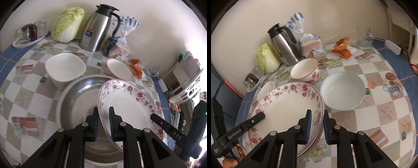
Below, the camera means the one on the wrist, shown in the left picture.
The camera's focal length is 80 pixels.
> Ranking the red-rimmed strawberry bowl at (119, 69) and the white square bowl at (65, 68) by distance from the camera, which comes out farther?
The red-rimmed strawberry bowl
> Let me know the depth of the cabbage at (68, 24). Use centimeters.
24.7 cm
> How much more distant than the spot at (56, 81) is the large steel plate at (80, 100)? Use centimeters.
3.1 cm
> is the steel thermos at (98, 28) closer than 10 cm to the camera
No
